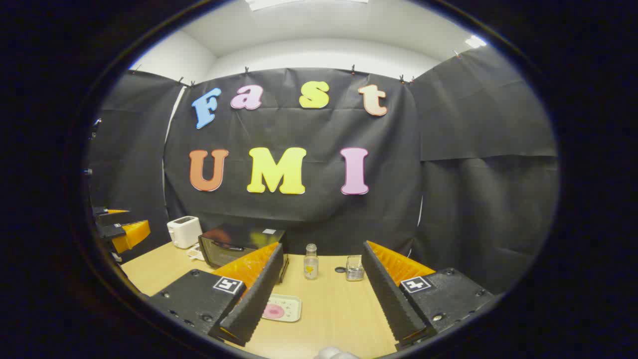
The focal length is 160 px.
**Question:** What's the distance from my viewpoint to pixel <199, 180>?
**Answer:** About 871 mm.

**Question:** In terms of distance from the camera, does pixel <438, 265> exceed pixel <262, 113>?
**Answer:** No.

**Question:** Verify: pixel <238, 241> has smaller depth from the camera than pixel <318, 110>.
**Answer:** Yes.

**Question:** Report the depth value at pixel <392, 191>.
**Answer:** About 932 mm.

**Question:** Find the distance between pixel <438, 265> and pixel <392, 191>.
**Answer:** About 617 mm.

